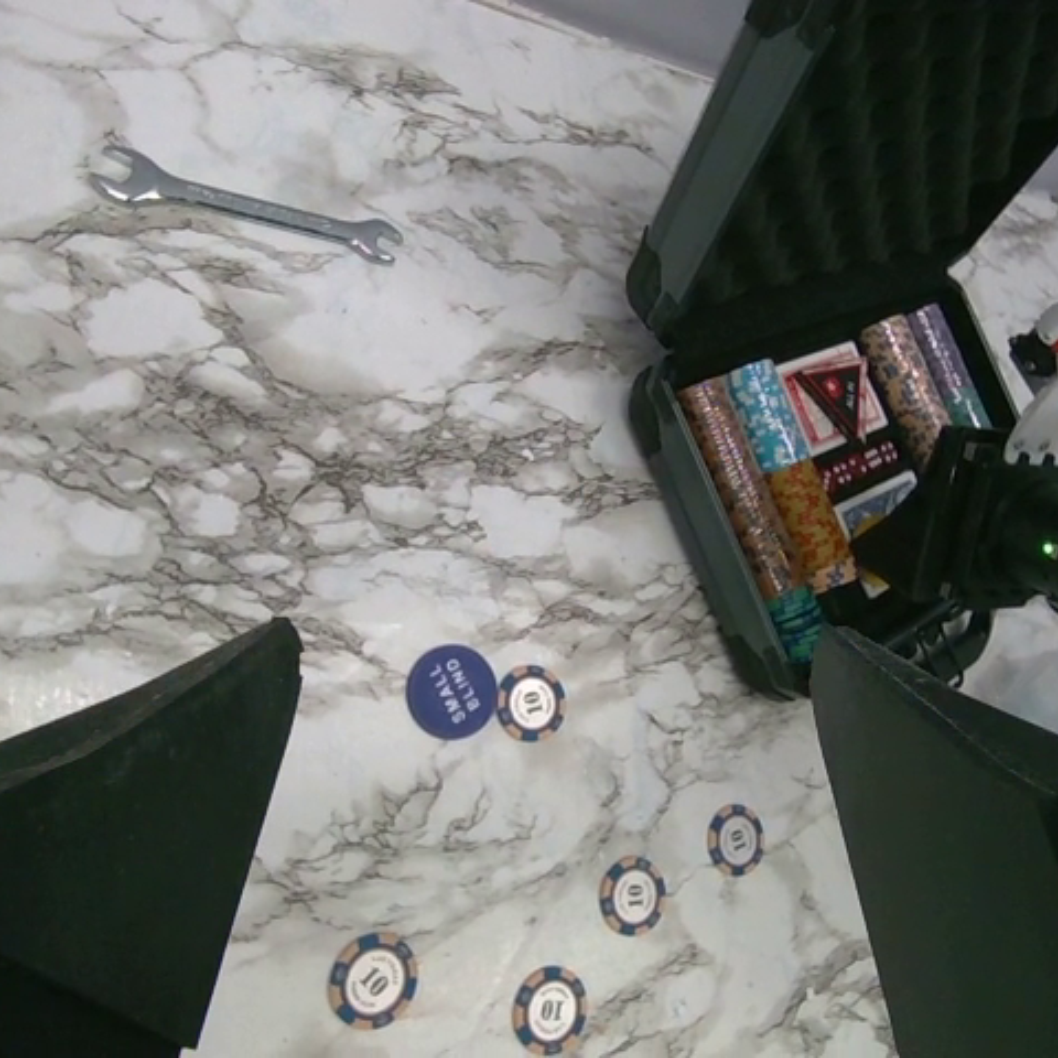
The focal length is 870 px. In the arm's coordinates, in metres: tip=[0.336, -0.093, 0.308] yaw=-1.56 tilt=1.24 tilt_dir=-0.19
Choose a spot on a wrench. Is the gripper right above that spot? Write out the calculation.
Wrench: pixel (146, 186)
Going straight down, the gripper lands at: (252, 749)
Offset right in the picture ≈ -0.082 m
Offset up in the picture ≈ 0.267 m
Picture right, in the arm's axes = (cos(yaw), sin(yaw)) = (cos(-1.56), sin(-1.56)) = (0.011, -1.000)
Picture up, in the arm's axes = (-sin(yaw), cos(yaw)) = (1.000, 0.011)
Move = offset right × picture right + offset up × picture up = -0.082 × (0.011, -1.000) + 0.267 × (1.000, 0.011) = (0.266, 0.085) m
Goal = tip + move = (0.336, -0.093) + (0.266, 0.085) = (0.602, -0.008) m
Length of the move = √(0.266² + 0.085²) = 0.279 m
Lined up (within 0.02 m)? 0.279 ≥ 0.02, so no
